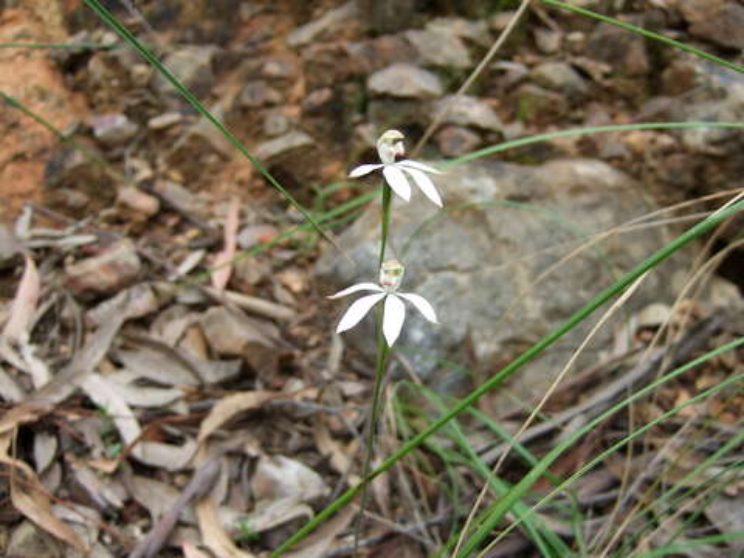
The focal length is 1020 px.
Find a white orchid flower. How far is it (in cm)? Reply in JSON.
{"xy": [389, 303], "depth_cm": 27.5}
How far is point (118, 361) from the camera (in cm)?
42.0
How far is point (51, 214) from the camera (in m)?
0.462
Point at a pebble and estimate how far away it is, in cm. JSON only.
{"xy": [106, 270], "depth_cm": 43.5}
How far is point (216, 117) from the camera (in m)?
0.518
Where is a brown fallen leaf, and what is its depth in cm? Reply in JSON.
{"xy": [228, 247], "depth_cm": 47.5}
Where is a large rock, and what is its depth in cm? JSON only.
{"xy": [504, 265], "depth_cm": 44.6}
